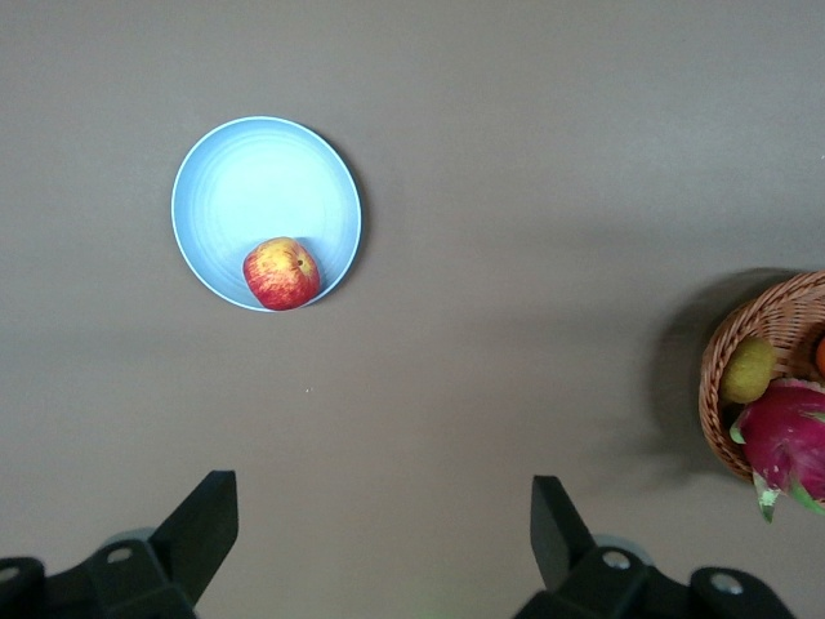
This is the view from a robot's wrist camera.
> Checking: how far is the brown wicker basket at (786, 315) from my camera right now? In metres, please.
Roughly 0.527 metres from the viewpoint.
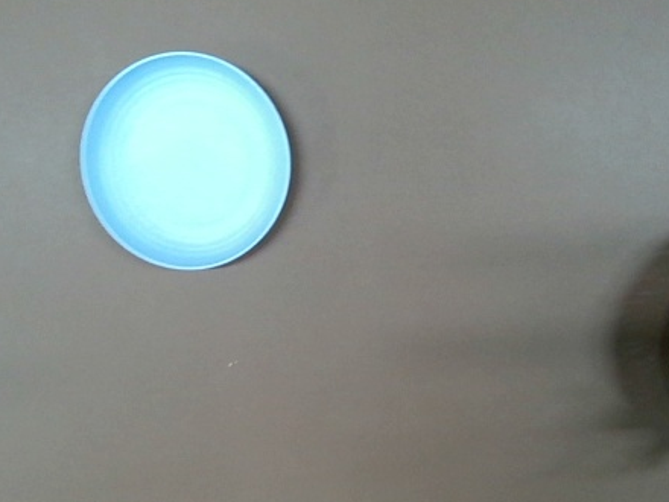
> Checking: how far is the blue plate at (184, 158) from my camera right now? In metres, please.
Roughly 0.570 metres from the viewpoint.
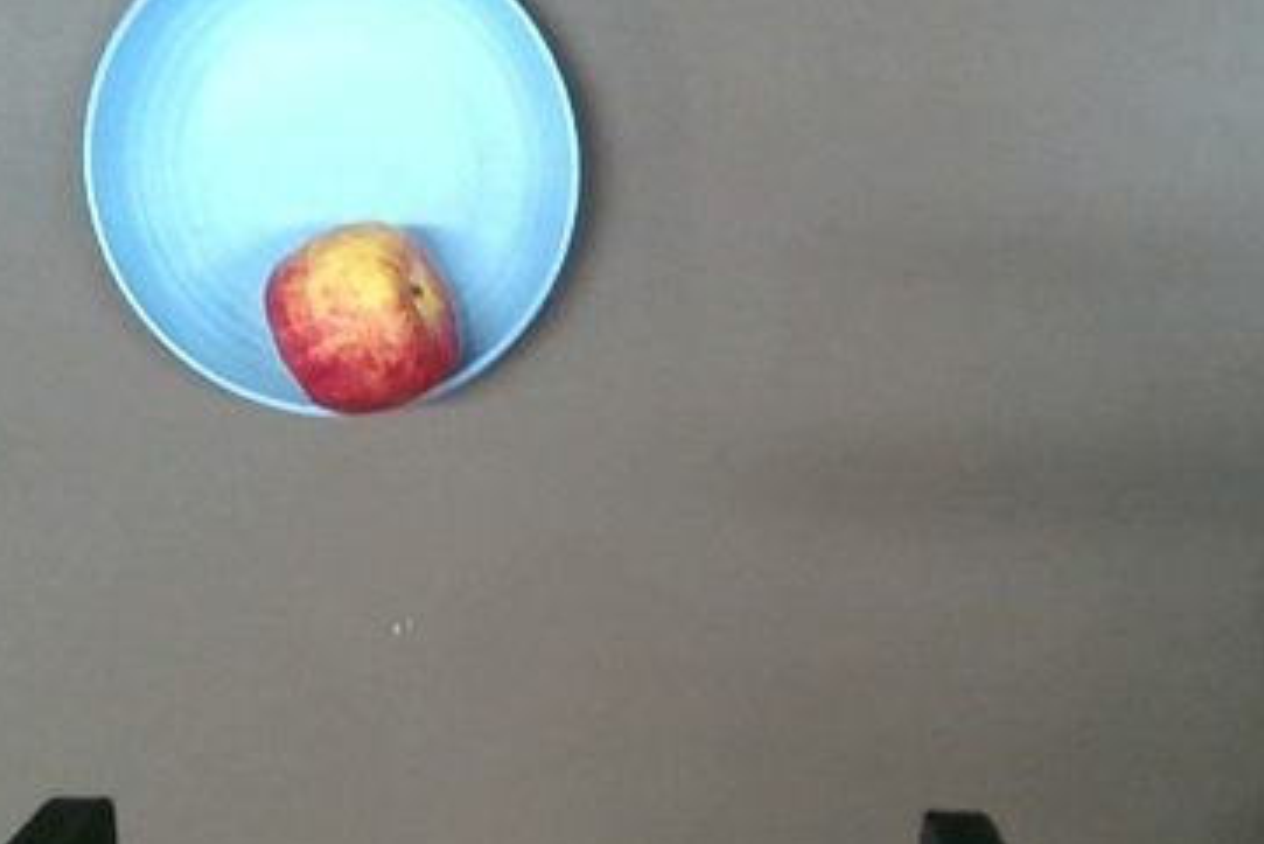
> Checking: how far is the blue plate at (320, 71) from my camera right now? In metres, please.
Roughly 0.551 metres from the viewpoint.
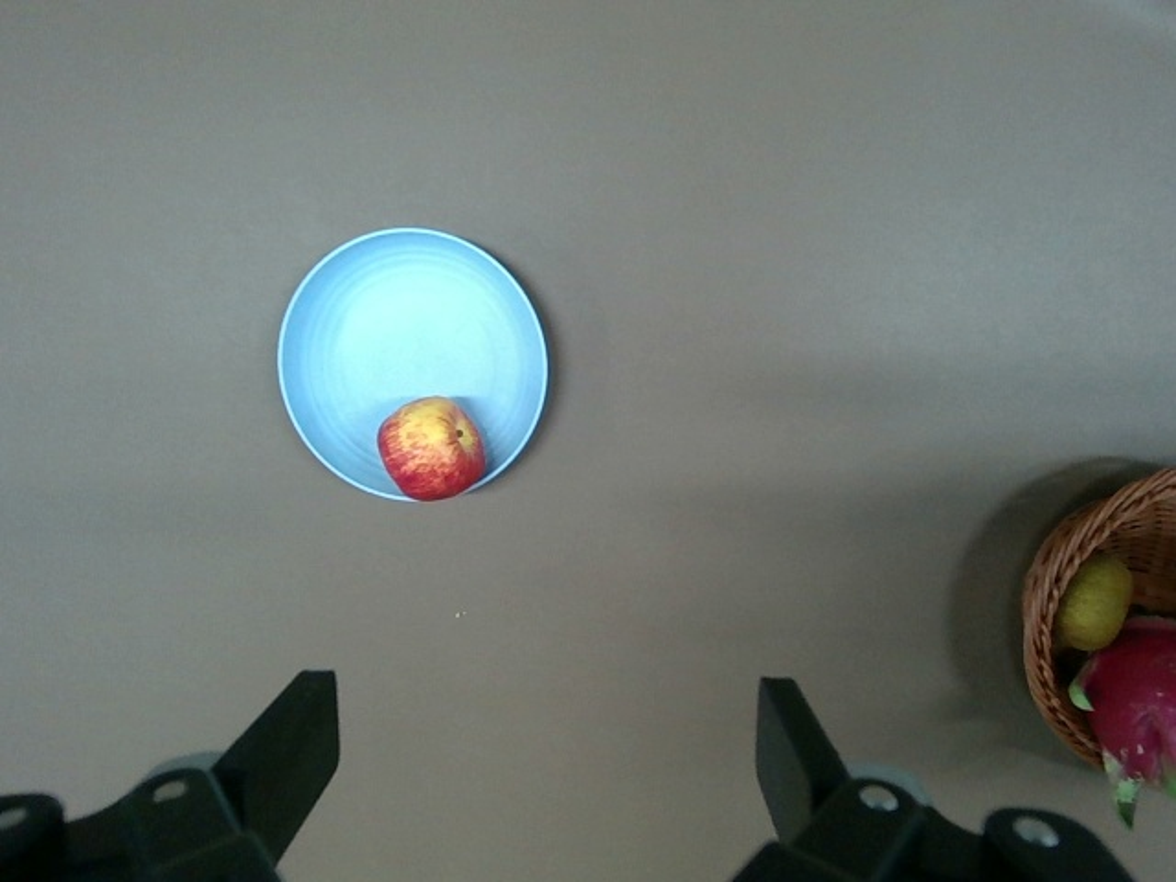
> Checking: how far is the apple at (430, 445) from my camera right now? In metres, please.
Roughly 0.483 metres from the viewpoint.
